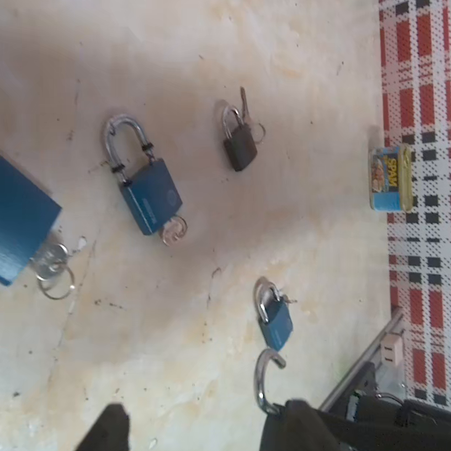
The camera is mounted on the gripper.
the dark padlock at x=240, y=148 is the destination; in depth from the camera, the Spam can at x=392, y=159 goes closer
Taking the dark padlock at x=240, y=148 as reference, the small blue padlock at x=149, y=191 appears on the left side in the photo.
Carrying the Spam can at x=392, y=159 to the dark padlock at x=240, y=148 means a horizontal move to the left in the frame.
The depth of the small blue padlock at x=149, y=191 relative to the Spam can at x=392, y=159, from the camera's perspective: closer.
